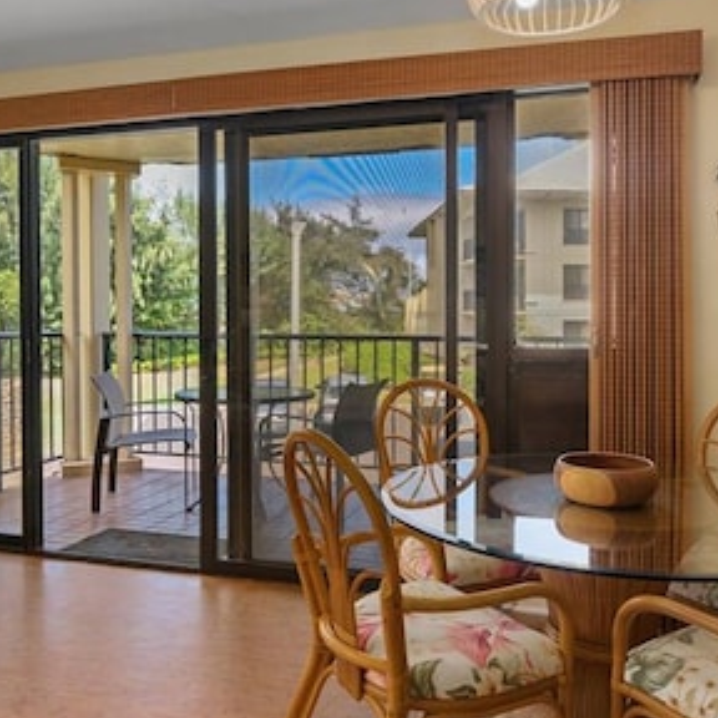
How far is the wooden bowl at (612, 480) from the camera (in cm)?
189.7
